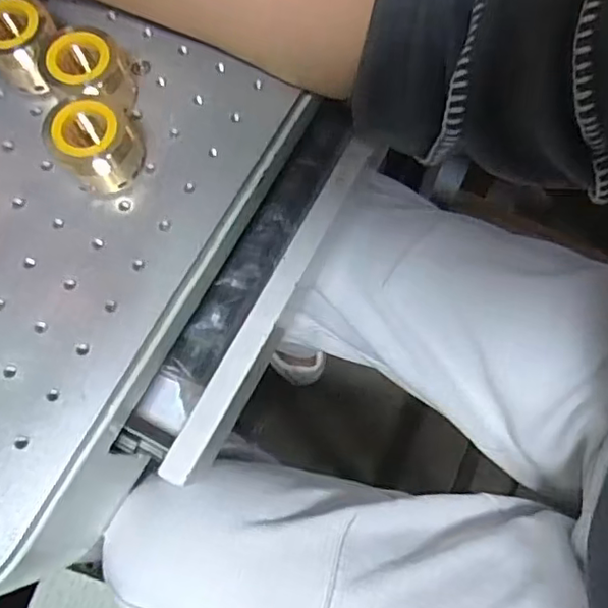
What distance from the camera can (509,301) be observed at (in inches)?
17.54

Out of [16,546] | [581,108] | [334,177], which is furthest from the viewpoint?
[334,177]

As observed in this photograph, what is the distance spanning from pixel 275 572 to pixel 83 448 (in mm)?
144

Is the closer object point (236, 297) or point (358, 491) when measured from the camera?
point (236, 297)

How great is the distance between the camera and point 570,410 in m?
0.45

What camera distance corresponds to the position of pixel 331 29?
319mm

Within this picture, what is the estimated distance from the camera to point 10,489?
0.967ft

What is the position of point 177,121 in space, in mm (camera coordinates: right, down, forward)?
(-71, -104, 342)

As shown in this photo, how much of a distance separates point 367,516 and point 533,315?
7.54 inches

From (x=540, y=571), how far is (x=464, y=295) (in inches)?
7.92

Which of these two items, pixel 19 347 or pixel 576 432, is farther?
pixel 576 432

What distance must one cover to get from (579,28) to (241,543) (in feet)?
1.08

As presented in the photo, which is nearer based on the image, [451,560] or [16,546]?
[16,546]

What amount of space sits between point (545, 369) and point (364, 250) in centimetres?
16.6

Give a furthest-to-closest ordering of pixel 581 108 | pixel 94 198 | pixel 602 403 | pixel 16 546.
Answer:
pixel 602 403 → pixel 94 198 → pixel 16 546 → pixel 581 108

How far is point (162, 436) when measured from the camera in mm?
386

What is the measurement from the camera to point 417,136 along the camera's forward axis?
346 mm

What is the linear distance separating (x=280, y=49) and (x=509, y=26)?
12.5cm

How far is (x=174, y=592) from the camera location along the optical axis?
374 mm

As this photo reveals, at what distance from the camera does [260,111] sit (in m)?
0.35

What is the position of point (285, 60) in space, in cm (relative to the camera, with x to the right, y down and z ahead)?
(-1.0, -13.8, 33.5)

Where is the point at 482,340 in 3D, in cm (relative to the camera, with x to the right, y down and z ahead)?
(13.7, 2.8, 45.5)

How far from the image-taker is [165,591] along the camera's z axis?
37.6cm
